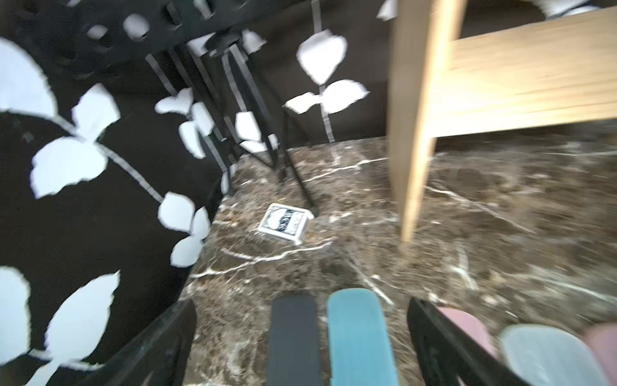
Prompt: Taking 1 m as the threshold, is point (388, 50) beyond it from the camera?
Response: no

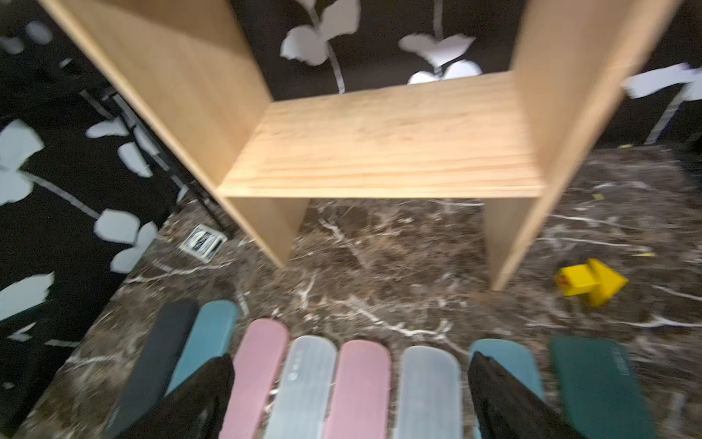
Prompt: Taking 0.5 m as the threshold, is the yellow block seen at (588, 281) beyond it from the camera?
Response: no

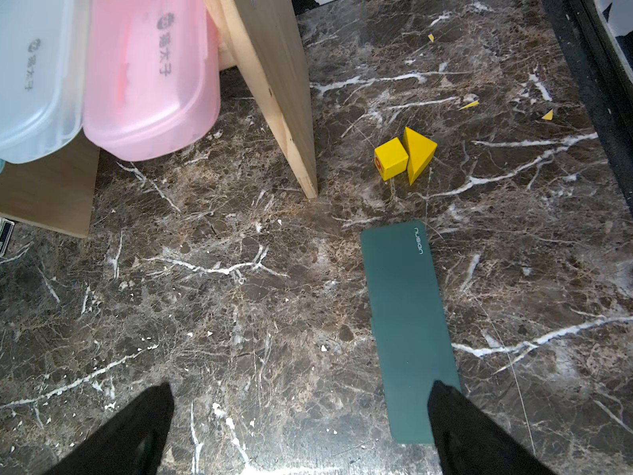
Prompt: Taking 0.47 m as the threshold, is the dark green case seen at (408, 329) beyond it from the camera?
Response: no

